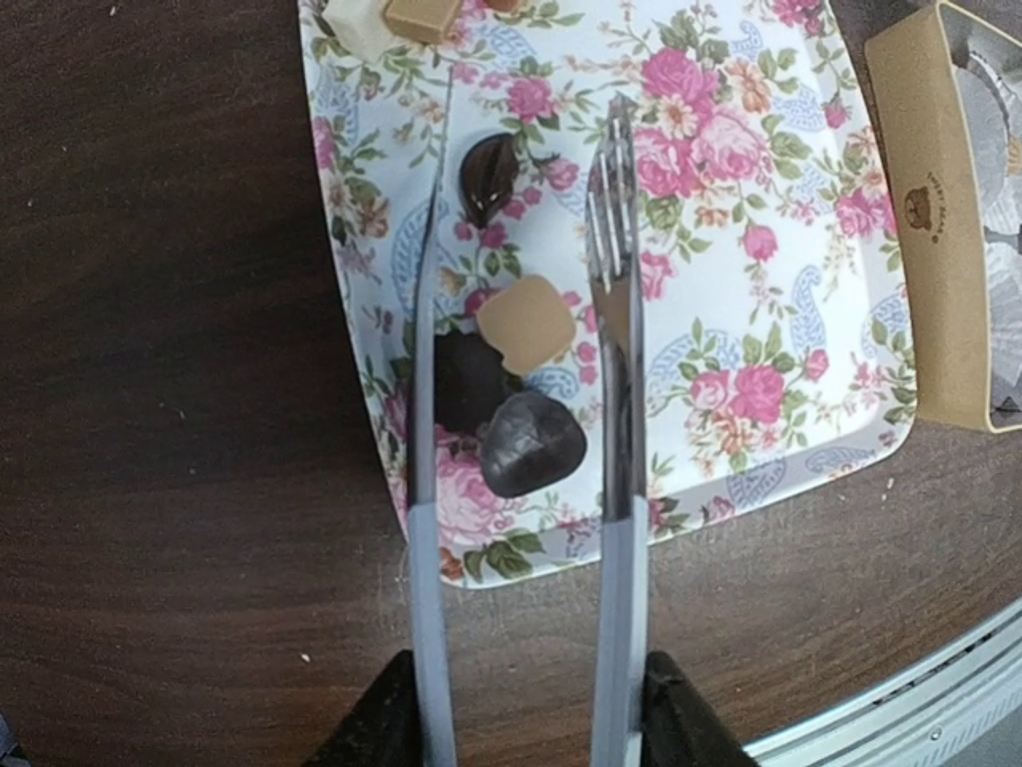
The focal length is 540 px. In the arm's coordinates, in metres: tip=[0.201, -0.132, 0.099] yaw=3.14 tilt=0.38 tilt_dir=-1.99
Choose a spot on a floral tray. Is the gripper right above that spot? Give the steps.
Floral tray: at (783, 371)
Where the gripper would land: (490, 531)
Gap right in the image: about 0.112 m
Gap up in the image: about 0.055 m
Image right, in the arm's axes = (cos(yaw), sin(yaw)) = (cos(3.14), sin(3.14)) = (-1.000, 0.002)
Image up, in the arm's axes = (-sin(yaw), cos(yaw)) = (-0.002, -1.000)
Move = gap right * image right + gap up * image up = 0.112 * (-1.000, 0.002) + 0.055 * (-0.002, -1.000) = (-0.112, -0.055) m
Goal = tip + move = (0.201, -0.132) + (-0.112, -0.055) = (0.089, -0.187) m
Length of the move = sqrt((-0.112)^2 + (-0.055)^2) = 0.125 m
Lined up (within 0.02 m)? 0.125 >= 0.02, so no
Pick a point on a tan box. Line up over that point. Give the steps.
Tan box: at (923, 128)
Where the gripper would land: (490, 531)
Gap right in the image: about 0.180 m
Gap up in the image: about 0.161 m
Image right, in the arm's axes = (cos(yaw), sin(yaw)) = (cos(3.14), sin(3.14)) = (-1.000, 0.002)
Image up, in the arm's axes = (-sin(yaw), cos(yaw)) = (-0.002, -1.000)
Move = gap right * image right + gap up * image up = 0.180 * (-1.000, 0.002) + 0.161 * (-0.002, -1.000) = (-0.180, -0.161) m
Goal = tip + move = (0.201, -0.132) + (-0.180, -0.161) = (0.021, -0.293) m
Length of the move = sqrt((-0.180)^2 + (-0.161)^2) = 0.241 m
Lined up before moving (within 0.02 m)? 0.241 >= 0.02, so no
